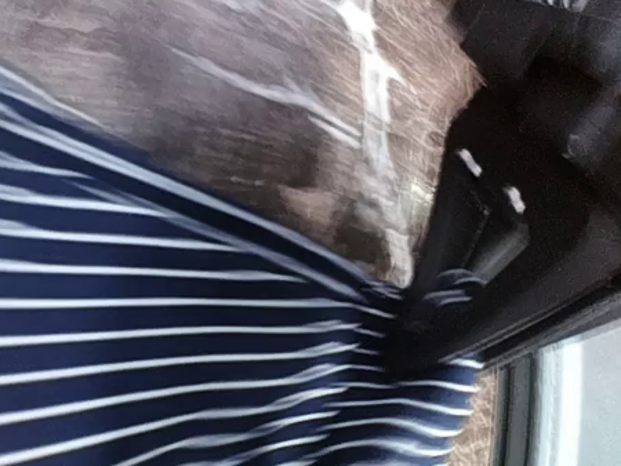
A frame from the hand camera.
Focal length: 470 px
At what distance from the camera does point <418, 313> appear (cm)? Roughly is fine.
14
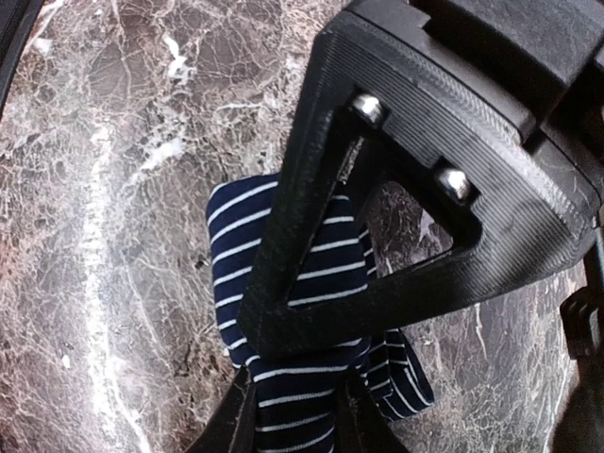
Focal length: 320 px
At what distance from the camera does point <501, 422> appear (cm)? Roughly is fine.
15
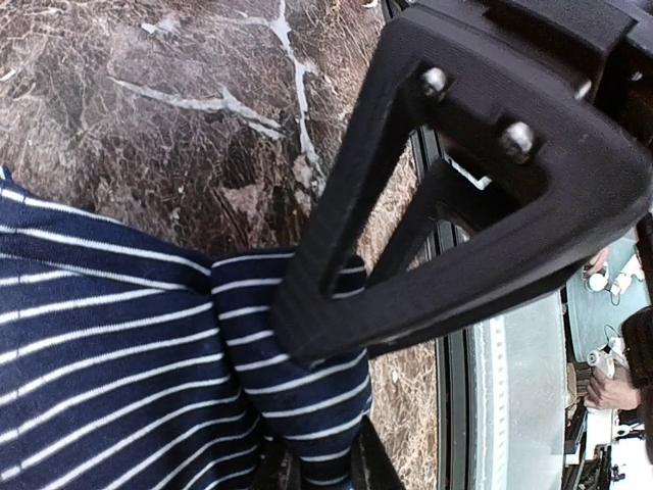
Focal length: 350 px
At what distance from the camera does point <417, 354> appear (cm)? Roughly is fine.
17
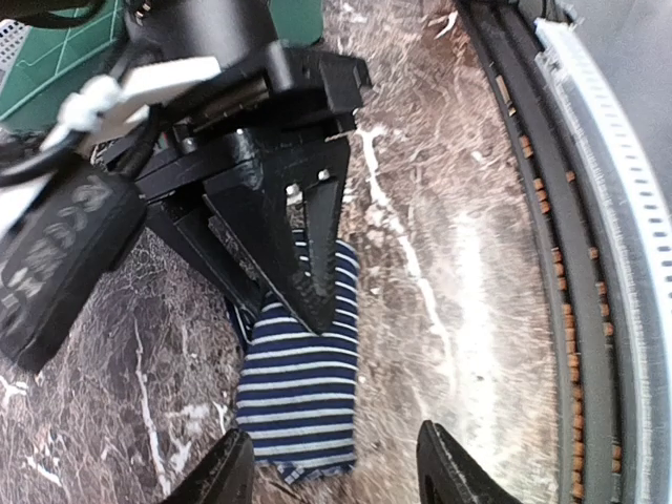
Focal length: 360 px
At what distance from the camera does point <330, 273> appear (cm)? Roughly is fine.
15
